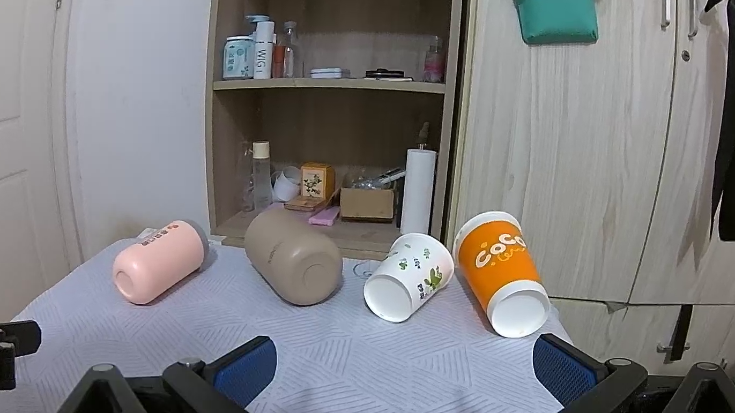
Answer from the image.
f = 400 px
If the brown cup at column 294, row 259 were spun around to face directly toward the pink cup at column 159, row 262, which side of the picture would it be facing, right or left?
Left.
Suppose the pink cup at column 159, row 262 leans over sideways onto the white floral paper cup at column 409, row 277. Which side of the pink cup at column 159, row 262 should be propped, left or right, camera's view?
Right.
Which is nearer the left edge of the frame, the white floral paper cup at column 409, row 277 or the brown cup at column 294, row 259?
The brown cup.
